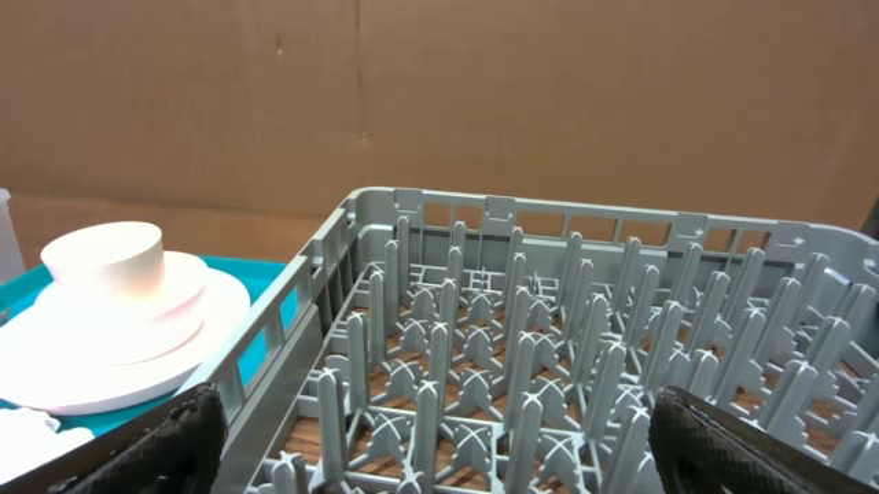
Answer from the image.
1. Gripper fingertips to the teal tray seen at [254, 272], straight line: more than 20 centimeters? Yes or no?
Yes
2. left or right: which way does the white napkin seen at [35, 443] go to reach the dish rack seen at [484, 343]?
right
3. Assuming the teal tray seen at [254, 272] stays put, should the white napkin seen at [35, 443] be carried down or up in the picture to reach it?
up
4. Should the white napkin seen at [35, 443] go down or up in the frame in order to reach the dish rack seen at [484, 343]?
up
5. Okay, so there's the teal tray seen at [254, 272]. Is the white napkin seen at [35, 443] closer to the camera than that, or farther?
closer
